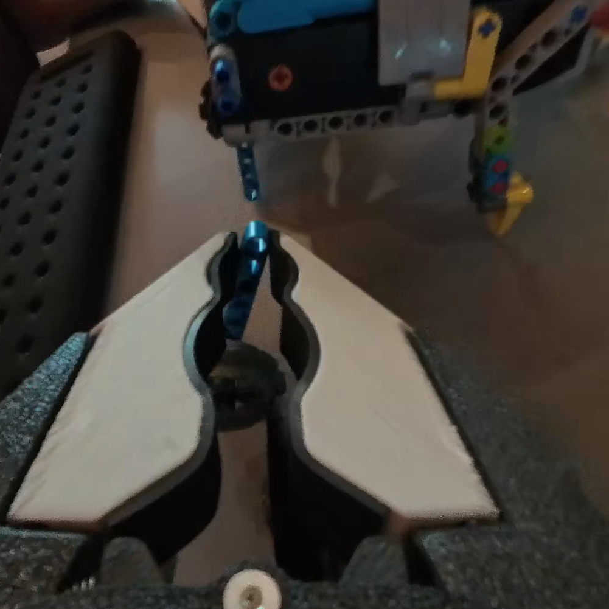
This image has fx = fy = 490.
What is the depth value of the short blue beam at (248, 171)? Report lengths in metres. Around 0.219 metres.
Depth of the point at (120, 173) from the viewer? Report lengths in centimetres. Around 28.6 centimetres.
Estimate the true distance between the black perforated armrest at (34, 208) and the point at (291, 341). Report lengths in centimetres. Around 23.1 centimetres.
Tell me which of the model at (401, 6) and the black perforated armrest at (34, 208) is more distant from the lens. The black perforated armrest.
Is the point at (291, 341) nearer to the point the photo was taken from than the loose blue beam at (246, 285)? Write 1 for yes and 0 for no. 1
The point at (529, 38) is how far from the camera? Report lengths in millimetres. Around 138 millimetres.
